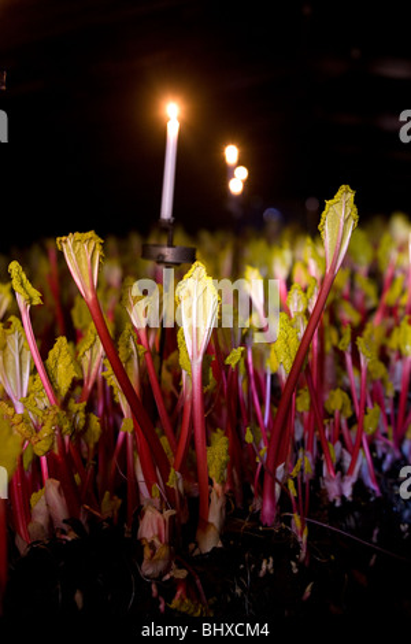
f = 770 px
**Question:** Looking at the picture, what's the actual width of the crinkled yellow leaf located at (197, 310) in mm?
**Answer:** Best guess: 51 mm.

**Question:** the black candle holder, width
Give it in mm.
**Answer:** My estimate is 89 mm.

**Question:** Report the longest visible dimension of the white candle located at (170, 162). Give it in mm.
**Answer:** Maybe 197 mm.

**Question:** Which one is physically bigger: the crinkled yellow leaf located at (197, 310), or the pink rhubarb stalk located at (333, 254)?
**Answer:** The pink rhubarb stalk, at its longest.

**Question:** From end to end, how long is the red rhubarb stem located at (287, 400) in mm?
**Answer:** 395 mm or so.

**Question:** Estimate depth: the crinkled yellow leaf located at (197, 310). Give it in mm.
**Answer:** 1059 mm from the camera.

